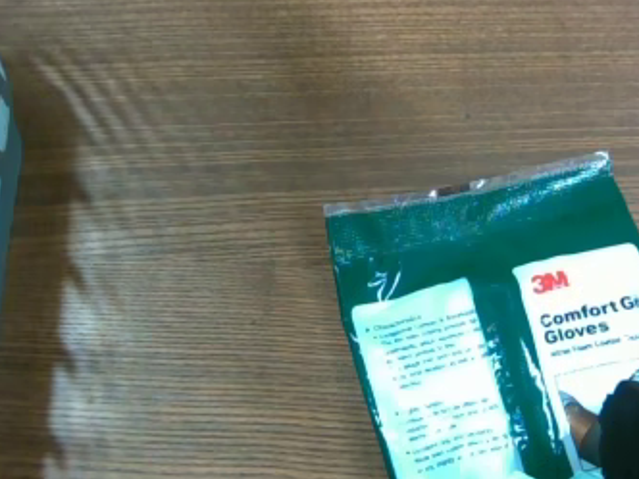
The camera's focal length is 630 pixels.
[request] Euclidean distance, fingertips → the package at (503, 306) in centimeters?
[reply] Around 19.0 cm to the package at (503, 306).
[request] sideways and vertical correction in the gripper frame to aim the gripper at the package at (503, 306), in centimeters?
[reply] Move 9.4 cm to the right and 8.2 cm down.
